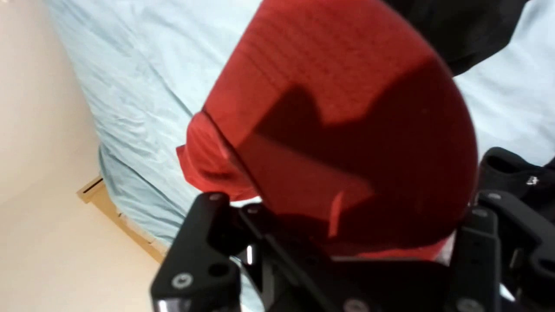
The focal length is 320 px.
camera depth of the surface at <60, 102>: 1.2 m
camera-to-surface at <84, 273> distance: 1.5 m
the surface at <19, 172> depth value: 1.3 m
the surface at <142, 75> z-depth: 0.8 m
